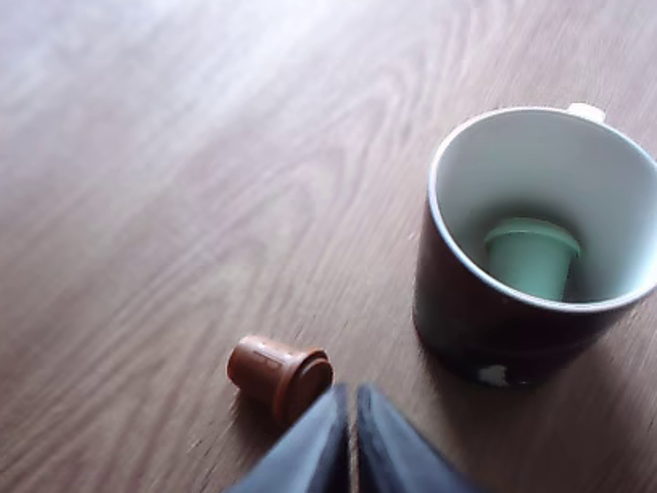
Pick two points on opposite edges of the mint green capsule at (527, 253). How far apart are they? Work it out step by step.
True span ~ 3.4 cm
Opposite edges: (484, 237), (569, 270)
Span in the image = sqrt((569 - 484)**2 + (270 - 237)**2) = 91 px
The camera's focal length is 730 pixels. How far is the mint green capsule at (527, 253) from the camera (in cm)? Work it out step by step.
Distance from the camera = focal length * true span / span in the image = 730 * 3.4 / 91 = 27.3 cm
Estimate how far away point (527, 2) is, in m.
0.414
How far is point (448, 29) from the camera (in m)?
0.399
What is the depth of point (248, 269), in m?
0.311
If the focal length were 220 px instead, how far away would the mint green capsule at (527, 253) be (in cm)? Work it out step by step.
Distance from the camera = focal length * true span / span in the image = 220 * 3.4 / 91 = 8.2 cm
